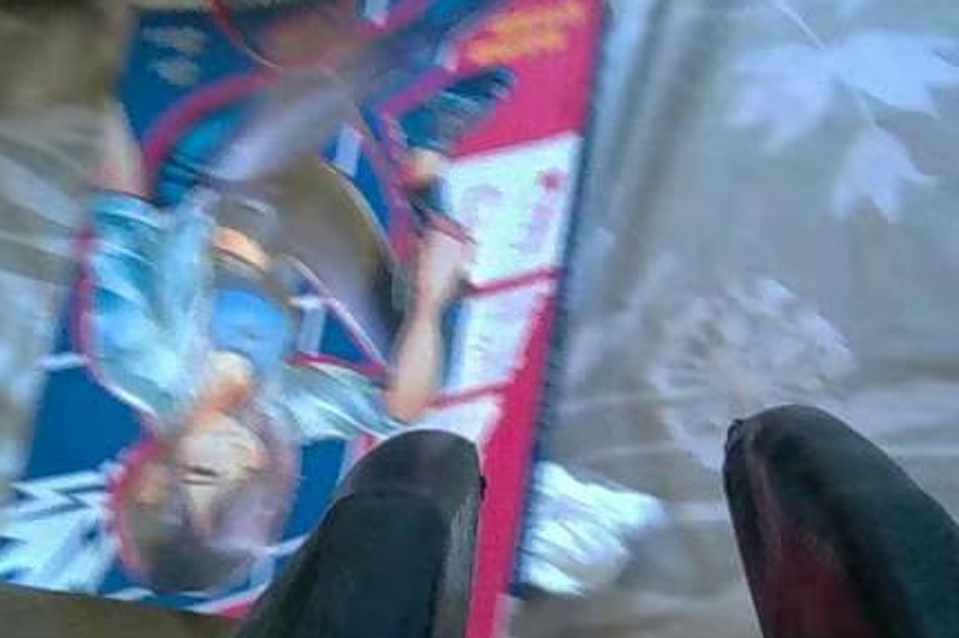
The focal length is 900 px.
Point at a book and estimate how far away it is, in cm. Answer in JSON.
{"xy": [328, 225], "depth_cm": 27.2}
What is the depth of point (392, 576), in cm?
6.6
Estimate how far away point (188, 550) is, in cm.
25.6
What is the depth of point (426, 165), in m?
0.28
